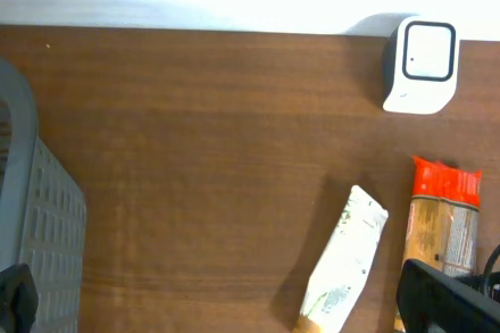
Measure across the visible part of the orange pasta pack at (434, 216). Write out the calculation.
True size ≈ 9.0 cm
Edges: (409, 214), (478, 221)
Size in pixels = √((478 - 409)² + (221 - 214)²) = 69 px
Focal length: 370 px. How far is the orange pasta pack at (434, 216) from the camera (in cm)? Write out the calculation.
Depth = focal length · true size / size in pixels = 370 · 9.0 / 69 = 48.3 cm
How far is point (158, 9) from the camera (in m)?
0.59
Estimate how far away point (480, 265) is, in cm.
51.2
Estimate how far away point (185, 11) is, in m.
0.60
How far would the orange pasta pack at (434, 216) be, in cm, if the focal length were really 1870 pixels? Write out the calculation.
Depth = focal length · true size / size in pixels = 1870 · 9.0 / 69 = 243.9 cm
